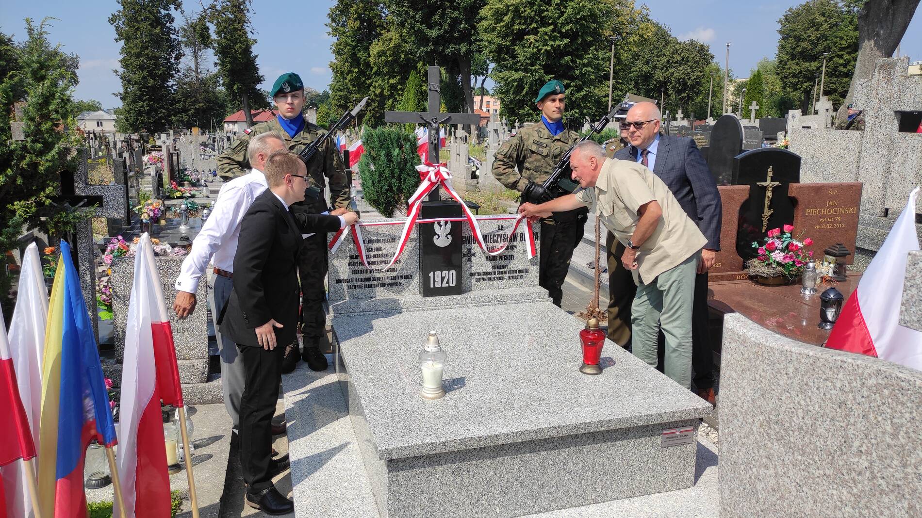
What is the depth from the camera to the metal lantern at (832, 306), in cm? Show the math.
Opposite edges: (835, 287), (821, 328)
Actual size across the line of sight ~ 37.6 cm
Size in the image = sqrt((835 - 821)**2 + (328 - 287)**2) = 43 px
Focal length ~ 620 px
Depth = focal length * actual size / size in the image = 620 * 37.6 / 43 = 542.1 cm
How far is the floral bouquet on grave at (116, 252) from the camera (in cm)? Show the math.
Opposite edges: (103, 259), (129, 243)
Actual size across the line of sight ~ 28.4 cm
Size in the image = sqrt((129 - 103)**2 + (259 - 243)**2) = 31 px
Depth = focal length * actual size / size in the image = 620 * 28.4 / 31 = 568.0 cm
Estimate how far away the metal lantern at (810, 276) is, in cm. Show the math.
Opposite edges: (811, 259), (808, 297)
Actual size across the line of sight ~ 39.4 cm
Size in the image = sqrt((811 - 808)**2 + (297 - 259)**2) = 38 px
Depth = focal length * actual size / size in the image = 620 * 39.4 / 38 = 642.8 cm
